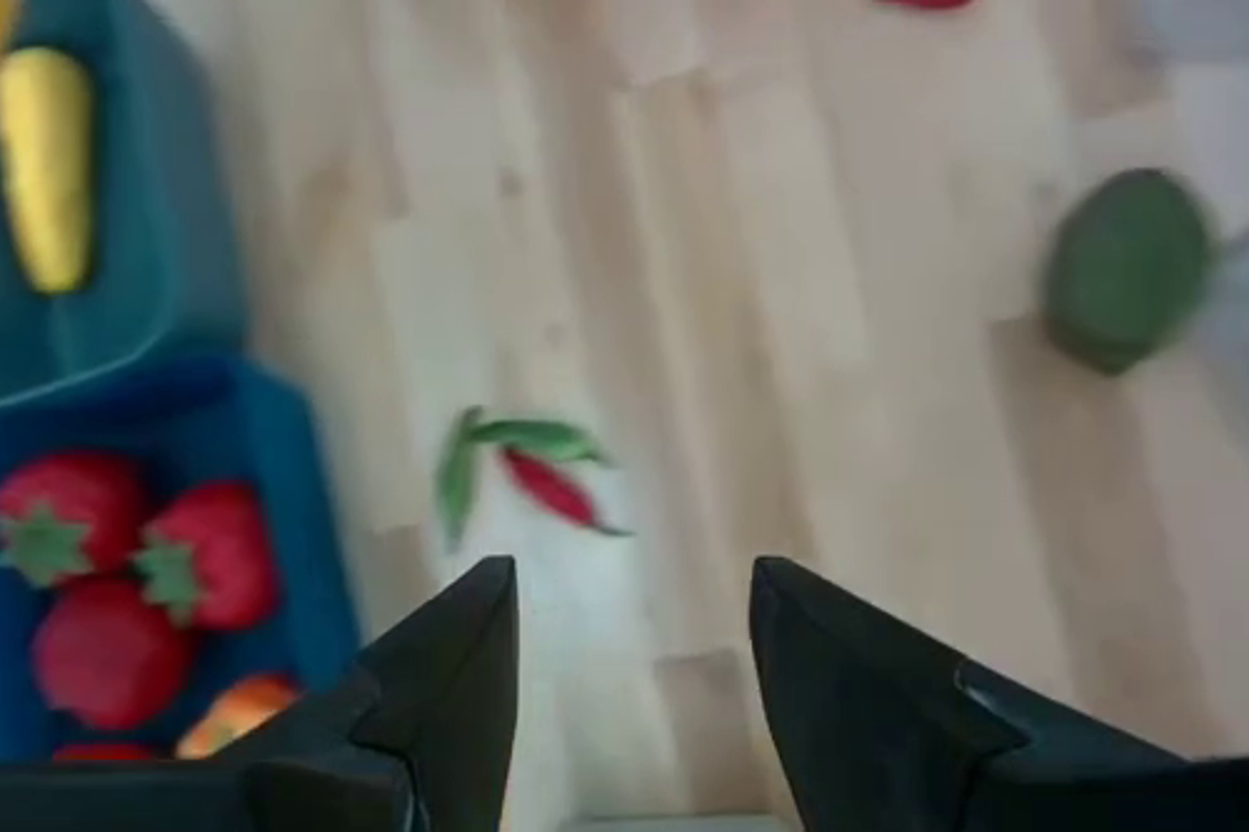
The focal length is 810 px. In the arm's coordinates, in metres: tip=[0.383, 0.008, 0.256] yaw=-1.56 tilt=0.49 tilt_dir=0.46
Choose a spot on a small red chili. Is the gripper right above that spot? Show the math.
Small red chili: pixel (543, 483)
Where the gripper would land: (716, 551)
Offset right in the picture ≈ -0.077 m
Offset up in the picture ≈ 0.032 m
Picture right, in the arm's axes = (cos(yaw), sin(yaw)) = (cos(-1.56), sin(-1.56)) = (0.011, -1.000)
Picture up, in the arm's axes = (-sin(yaw), cos(yaw)) = (1.000, 0.011)
Move = offset right × picture right + offset up × picture up = -0.077 × (0.011, -1.000) + 0.032 × (1.000, 0.011) = (0.031, 0.077) m
Goal = tip + move = (0.383, 0.008) + (0.031, 0.077) = (0.414, 0.085) m
Distance to move = √(0.031² + 0.077²) = 0.083 m
Lined up (within 0.02 m)? 0.083 ≥ 0.02, so no
